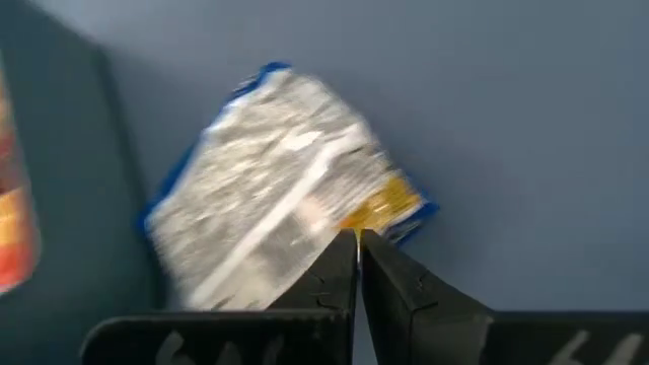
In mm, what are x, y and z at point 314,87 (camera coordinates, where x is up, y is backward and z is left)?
(42, -142, 5)

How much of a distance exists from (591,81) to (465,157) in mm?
55

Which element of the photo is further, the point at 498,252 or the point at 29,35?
the point at 29,35

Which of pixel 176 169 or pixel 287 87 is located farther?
pixel 176 169

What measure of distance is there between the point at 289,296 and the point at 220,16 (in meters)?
0.193

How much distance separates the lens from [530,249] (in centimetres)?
13.3

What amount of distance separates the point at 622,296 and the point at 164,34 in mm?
275

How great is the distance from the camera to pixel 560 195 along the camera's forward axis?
0.131 metres

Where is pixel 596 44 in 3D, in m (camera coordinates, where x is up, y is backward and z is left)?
(0.056, -0.129, -0.107)

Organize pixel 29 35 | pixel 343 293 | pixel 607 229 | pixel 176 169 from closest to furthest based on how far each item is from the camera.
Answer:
1. pixel 343 293
2. pixel 607 229
3. pixel 176 169
4. pixel 29 35

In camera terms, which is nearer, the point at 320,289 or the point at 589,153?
the point at 320,289

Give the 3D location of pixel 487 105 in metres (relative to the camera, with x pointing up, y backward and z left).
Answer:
(0.035, -0.142, -0.070)

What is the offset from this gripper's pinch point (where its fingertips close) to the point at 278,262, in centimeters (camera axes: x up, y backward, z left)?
(-1.4, -3.1, 3.1)

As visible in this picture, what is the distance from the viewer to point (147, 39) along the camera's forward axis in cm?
22.0

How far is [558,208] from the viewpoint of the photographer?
5.14 inches

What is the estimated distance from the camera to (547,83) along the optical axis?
0.442ft

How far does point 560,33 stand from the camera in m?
0.134

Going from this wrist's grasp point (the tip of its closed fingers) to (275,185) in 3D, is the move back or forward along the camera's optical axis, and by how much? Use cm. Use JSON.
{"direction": "forward", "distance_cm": 3.2}

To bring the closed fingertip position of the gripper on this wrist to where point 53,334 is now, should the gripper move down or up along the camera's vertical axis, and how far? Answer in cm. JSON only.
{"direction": "down", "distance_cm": 4.7}

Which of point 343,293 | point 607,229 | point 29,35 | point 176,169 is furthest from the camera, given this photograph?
point 29,35

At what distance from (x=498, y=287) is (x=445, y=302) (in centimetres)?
9.3

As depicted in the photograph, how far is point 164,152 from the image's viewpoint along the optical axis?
20.7cm

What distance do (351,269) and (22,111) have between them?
7.73 inches

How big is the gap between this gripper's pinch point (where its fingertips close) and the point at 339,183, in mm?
29

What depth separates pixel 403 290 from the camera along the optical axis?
65 millimetres

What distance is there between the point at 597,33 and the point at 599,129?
3.9 centimetres

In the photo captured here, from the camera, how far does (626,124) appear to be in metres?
0.124
